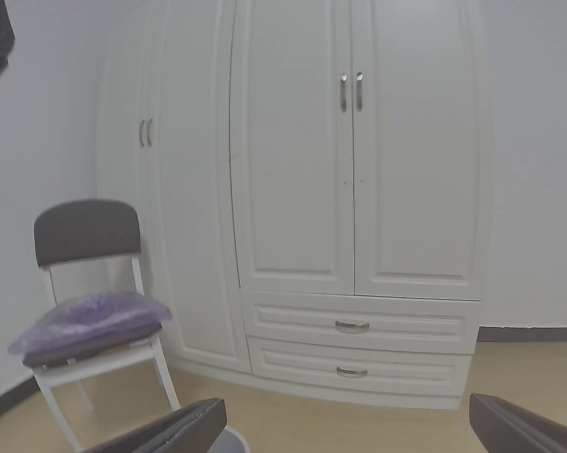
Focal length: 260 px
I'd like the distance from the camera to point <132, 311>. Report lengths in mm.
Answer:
642 millimeters
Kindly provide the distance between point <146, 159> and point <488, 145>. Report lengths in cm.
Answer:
117.9 centimeters
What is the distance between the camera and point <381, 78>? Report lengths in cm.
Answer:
66.8 centimeters
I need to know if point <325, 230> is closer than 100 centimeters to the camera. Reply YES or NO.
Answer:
YES
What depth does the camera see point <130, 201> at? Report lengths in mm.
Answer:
1087 millimeters
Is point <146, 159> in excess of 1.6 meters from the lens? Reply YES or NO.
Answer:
NO
